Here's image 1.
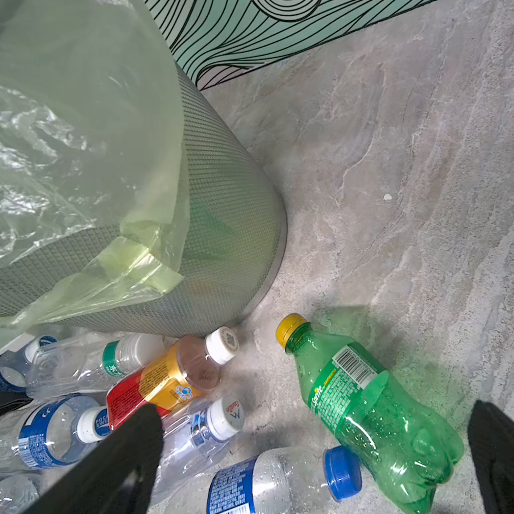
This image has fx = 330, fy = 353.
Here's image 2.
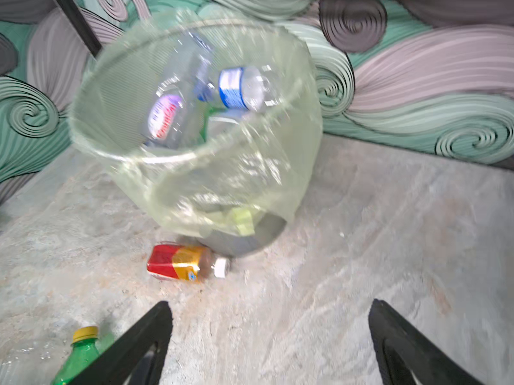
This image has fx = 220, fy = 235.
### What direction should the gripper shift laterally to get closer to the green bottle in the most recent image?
left

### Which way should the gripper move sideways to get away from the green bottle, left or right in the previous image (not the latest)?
left

